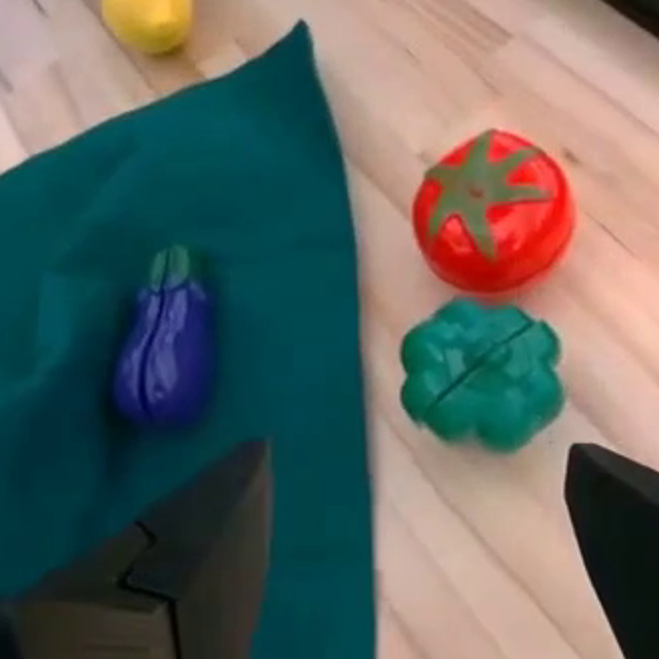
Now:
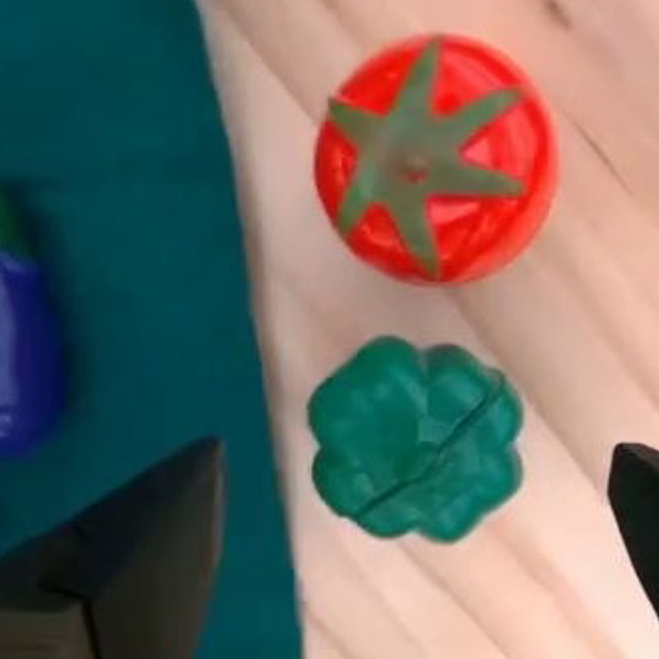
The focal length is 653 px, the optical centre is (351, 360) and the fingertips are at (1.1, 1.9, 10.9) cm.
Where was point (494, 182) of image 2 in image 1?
[530, 192]
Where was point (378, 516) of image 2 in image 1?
[448, 404]
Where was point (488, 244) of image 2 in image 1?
[529, 243]
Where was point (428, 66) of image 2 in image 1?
[485, 141]
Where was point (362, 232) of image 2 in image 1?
[443, 234]
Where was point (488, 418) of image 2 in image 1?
[533, 334]
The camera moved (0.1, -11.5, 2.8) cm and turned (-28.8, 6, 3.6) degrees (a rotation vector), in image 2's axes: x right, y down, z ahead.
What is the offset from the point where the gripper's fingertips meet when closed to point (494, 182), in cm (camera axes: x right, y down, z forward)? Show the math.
Same point in image 1: (530, 192)
Lens distortion: small
Without the rotation = (530, 192) rotated by (28.8, -6, -3.6) degrees = (476, -256)
Shift in y = -256 - 182 = -438 px
Pixels from centre = -256 - 360 = -616 px
Depth = (focal length * move down - pixels from centre * move ahead) / shift = (653 * (-11.5) - (-616) * 2.8) / (-438) = (-7509.5 - (-1724.8)) / (-438) = -5784.7 / (-438) = 13.2 cm
Right of the camera = (x - centre x) * depth / focal length = (494 - 351) * 13.2 / 653 = 2.9 cm
Down from the camera = (y - centre y) * depth / focal length = (182 - 360) * 13.2 / 653 = -3.6 cm
Offset = (right, down, depth) - fingertips = (2.9, -3.6, 13.2) - (1.1, 1.9, 10.9) = (1.8, -5.5, 2.3) cm
Between the fingers? no
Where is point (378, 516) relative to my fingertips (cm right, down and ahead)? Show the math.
Same point in image 1: (448, 404)
Lens distortion: small
Without the rotation = (448, 404) rotated by (28.8, -6, -3.6) degrees = (375, 53)
Shift in y = 53 - 516 = -463 px
Pixels from centre = 53 - 360 = -307 px
Depth = (focal length * move down - pixels from centre * move ahead) / shift = (653 * (-11.5) - (-307) * 2.8) / (-463) = (-7509.5 - (-859.6)) / (-463) = -6649.9 / (-463) = 14.4 cm
Right of the camera = (x - centre x) * depth / focal length = (378 - 351) * 14.4 / 653 = 0.6 cm
Down from the camera = (y - centre y) * depth / focal length = (516 - 360) * 14.4 / 653 = 3.4 cm
Offset = (right, down, depth) - fingertips = (0.6, 3.4, 14.4) - (1.1, 1.9, 10.9) = (-0.5, 1.5, 3.5) cm
Between the fingers? no
